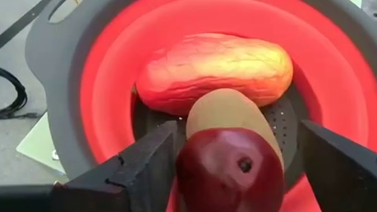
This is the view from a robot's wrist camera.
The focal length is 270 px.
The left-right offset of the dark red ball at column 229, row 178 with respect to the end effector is 0.4 cm to the left.
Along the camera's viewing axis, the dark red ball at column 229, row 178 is 9.0 cm out.
